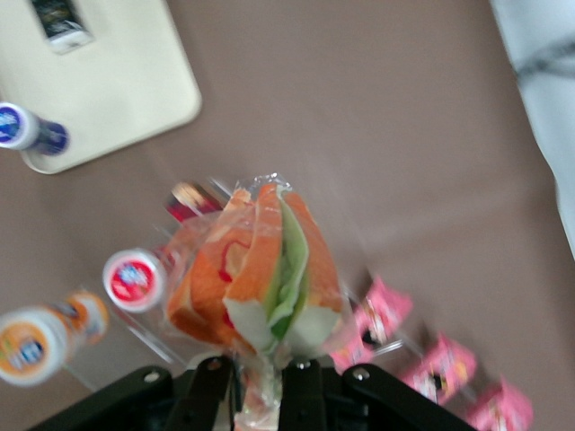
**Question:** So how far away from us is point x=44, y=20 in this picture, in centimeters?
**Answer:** 46.9 centimetres

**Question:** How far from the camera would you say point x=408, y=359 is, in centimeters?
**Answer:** 50.0 centimetres

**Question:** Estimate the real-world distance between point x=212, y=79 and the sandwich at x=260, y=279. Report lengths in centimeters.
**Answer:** 45.7 centimetres

